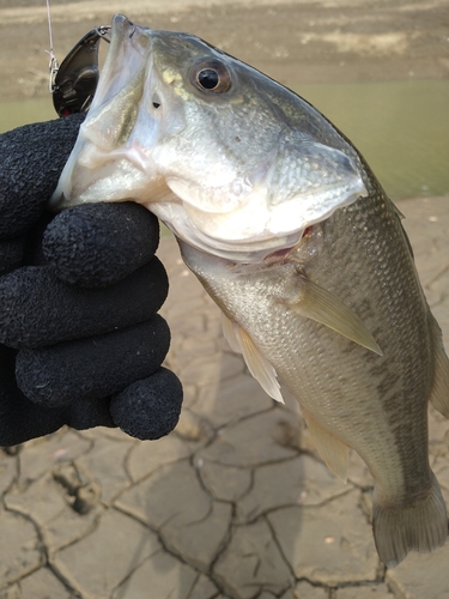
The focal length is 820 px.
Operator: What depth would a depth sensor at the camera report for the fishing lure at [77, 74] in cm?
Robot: 24.1 cm
